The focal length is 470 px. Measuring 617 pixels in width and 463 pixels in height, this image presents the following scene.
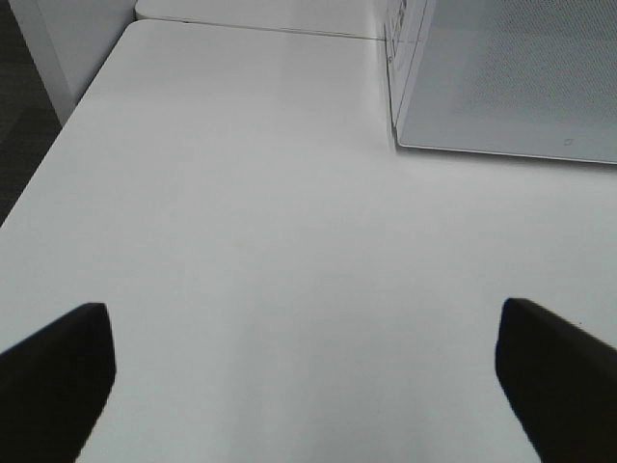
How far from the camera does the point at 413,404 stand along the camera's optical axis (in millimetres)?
342

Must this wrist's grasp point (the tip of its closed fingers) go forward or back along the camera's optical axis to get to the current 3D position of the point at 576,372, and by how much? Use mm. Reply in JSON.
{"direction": "back", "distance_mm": 29}

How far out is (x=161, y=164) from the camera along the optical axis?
49.8 centimetres

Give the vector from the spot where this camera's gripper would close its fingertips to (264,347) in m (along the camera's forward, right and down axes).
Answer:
(0.245, -0.032, 0.074)

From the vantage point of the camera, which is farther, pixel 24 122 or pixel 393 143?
pixel 24 122

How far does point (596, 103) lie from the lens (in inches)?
18.05

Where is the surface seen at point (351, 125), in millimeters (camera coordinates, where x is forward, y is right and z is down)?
(554, 52, -99)

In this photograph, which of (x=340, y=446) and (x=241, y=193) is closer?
(x=340, y=446)

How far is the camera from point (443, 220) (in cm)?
46.0

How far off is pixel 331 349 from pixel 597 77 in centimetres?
34.3

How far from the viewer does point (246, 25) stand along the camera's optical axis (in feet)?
2.31

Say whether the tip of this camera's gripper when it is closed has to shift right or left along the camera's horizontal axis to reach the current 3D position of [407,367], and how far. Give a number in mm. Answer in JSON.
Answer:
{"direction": "right", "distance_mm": 76}

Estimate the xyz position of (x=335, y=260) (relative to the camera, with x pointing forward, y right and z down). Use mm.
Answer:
(423, 26, 45)

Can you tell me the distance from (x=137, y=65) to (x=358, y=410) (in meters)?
0.51

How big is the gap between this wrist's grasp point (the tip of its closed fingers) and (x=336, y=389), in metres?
0.25

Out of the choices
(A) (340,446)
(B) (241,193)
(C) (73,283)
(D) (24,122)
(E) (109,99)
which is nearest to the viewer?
(A) (340,446)

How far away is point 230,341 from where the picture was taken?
0.37m

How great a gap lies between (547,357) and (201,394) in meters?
0.29

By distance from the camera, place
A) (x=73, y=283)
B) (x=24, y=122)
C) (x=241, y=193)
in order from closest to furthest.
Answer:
(x=73, y=283) → (x=241, y=193) → (x=24, y=122)

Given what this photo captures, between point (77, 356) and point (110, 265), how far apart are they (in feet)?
1.09

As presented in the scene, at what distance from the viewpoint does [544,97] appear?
0.46 meters

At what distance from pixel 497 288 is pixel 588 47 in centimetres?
22.4

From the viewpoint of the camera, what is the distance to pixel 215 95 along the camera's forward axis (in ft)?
1.92

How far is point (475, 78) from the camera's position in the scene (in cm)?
44.4

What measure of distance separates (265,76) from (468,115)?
26.6 centimetres

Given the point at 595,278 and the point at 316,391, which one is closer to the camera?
the point at 316,391

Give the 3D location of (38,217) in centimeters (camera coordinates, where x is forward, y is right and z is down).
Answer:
(44.5, -24.9, 0.7)
